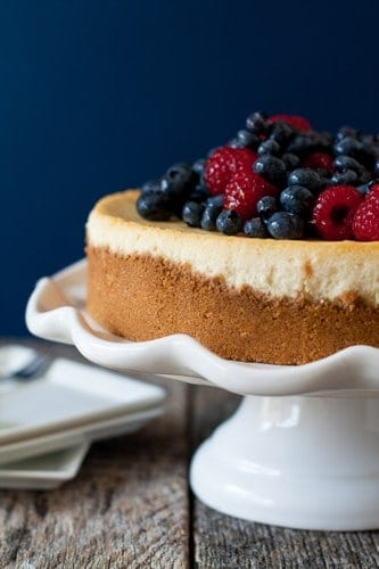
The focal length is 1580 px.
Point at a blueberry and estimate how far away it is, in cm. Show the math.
Pixel: (286, 225)
Edges: (268, 223), (303, 229)
Span in the image = sqrt((303 - 268)^2 + (229 - 223)^2) = 36 px
Real span ≈ 1.4 cm
Depth = focal length * real span / span in the image = 1580 * 1.4 / 36 = 61.4 cm
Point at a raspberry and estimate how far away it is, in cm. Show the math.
Pixel: (336, 212)
Edges: (328, 239), (345, 186)
Span in the image = sqrt((345 - 328)^2 + (239 - 186)^2) = 56 px
Real span ≈ 2.2 cm
Depth = focal length * real span / span in the image = 1580 * 2.2 / 56 = 62.1 cm
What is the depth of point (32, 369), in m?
0.80
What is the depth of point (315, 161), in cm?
65.5
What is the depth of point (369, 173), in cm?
64.3
